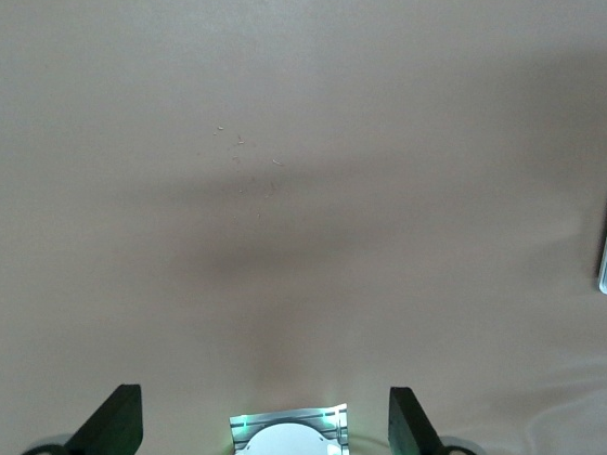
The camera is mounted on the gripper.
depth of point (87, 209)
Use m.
roughly 0.546 m
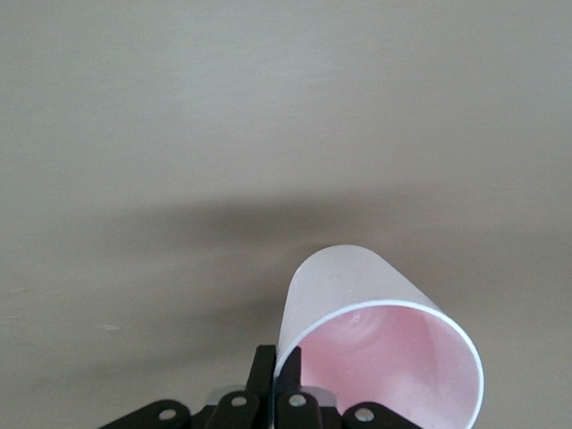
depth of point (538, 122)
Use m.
roughly 0.250 m
